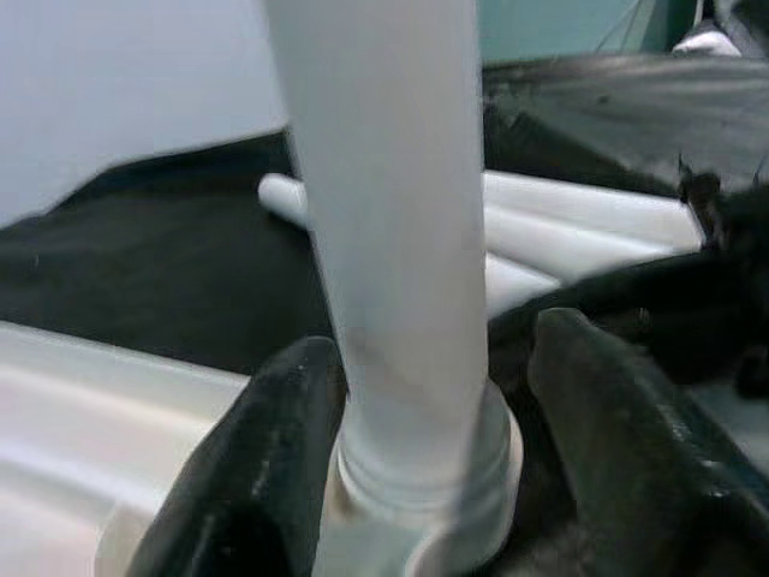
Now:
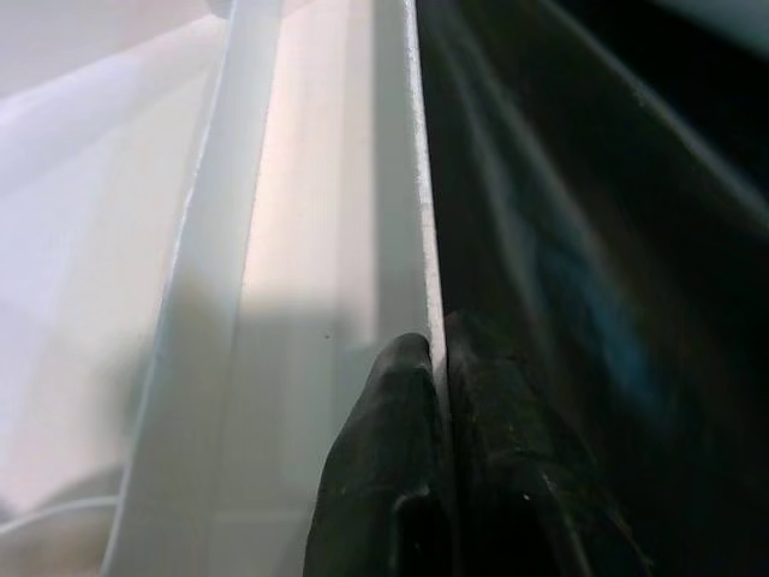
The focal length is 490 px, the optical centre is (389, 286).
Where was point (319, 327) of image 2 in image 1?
out of view
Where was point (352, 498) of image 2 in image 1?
on the gripper
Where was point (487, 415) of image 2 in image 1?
on the gripper
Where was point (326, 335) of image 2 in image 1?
out of view
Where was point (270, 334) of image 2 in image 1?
out of view
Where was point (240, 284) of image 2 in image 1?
out of view
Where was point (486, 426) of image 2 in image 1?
on the gripper
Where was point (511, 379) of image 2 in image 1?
on the gripper
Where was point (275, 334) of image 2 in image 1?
out of view
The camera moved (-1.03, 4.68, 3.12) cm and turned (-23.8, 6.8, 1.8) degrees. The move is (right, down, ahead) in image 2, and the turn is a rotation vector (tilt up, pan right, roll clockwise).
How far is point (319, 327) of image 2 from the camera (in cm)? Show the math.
Same point in image 1: out of view, so can't triangulate
Depth ≈ 15.1 cm
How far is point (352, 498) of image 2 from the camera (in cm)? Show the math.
Same point in image 1: it moves with the camera, so can't triangulate
Depth ≈ 5.9 cm
